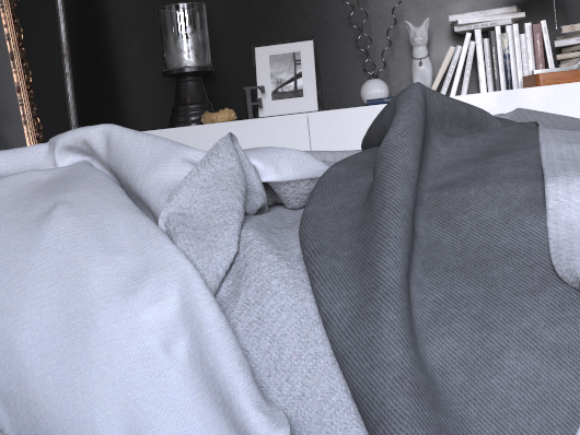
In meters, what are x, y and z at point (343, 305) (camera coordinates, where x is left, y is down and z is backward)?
(-0.06, 0.10, -1.06)

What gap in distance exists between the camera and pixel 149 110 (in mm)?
5137

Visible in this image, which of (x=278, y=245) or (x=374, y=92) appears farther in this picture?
(x=374, y=92)

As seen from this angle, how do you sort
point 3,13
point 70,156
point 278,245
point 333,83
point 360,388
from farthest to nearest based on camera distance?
point 333,83 > point 3,13 > point 70,156 > point 278,245 > point 360,388

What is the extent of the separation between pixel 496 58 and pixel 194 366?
3.66 m

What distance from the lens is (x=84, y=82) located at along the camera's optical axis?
5180 mm

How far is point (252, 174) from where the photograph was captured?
58.5 inches

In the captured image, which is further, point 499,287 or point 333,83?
point 333,83

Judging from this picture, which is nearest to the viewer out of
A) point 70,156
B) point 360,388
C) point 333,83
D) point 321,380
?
point 360,388

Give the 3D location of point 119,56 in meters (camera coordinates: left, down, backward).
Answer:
(0.91, -0.86, -5.14)

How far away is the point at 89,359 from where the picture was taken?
44.1 inches

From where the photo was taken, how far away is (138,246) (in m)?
1.24

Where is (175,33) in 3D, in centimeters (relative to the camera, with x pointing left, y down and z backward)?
(57, -92, -477)

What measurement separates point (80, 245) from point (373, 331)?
0.44 m

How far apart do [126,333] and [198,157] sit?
37cm

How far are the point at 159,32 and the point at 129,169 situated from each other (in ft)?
11.6

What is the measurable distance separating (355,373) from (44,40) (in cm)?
449

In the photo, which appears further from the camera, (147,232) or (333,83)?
(333,83)

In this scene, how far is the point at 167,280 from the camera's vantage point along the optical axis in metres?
1.17

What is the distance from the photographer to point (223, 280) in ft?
4.00

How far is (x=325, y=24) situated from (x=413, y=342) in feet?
13.4

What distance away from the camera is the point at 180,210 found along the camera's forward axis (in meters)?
1.31

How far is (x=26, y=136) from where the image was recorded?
450 centimetres
